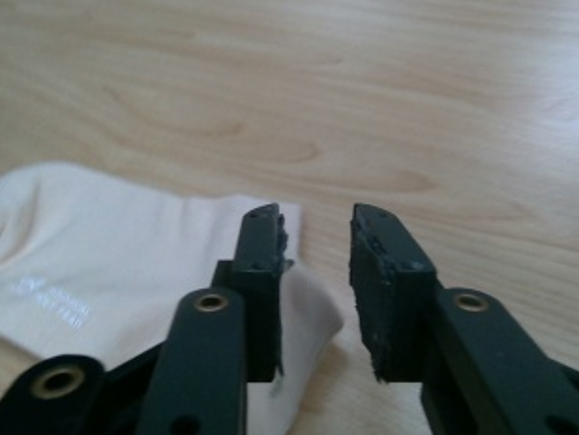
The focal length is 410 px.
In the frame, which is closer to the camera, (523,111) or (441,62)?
(523,111)

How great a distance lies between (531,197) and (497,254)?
2.9cm

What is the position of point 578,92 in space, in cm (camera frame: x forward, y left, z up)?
(17.6, -12.4, 5.4)

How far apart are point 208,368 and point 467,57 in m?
0.200

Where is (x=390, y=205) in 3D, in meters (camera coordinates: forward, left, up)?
(0.160, -0.039, 0.005)

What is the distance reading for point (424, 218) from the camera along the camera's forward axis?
0.153 metres

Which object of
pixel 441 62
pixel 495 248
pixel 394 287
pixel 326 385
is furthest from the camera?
pixel 441 62

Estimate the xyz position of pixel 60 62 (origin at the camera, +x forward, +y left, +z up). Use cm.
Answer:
(25.7, 14.6, 9.9)

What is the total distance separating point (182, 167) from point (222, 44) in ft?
0.312

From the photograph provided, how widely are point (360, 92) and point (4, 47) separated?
255 mm

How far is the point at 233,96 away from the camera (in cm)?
21.1

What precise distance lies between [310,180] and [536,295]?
91 mm

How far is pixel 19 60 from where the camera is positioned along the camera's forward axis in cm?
26.7

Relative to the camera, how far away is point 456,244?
14.6 centimetres

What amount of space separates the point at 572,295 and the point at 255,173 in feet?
0.406

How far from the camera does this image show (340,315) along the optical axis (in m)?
0.120

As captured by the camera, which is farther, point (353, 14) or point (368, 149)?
point (353, 14)

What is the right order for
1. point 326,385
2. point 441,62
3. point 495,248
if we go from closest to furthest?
1. point 326,385
2. point 495,248
3. point 441,62

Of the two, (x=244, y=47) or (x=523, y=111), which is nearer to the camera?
(x=523, y=111)

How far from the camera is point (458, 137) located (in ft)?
0.566

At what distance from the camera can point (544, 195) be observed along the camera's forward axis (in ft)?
0.495

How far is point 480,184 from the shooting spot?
0.518ft

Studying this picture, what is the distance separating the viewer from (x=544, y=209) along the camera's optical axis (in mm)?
148
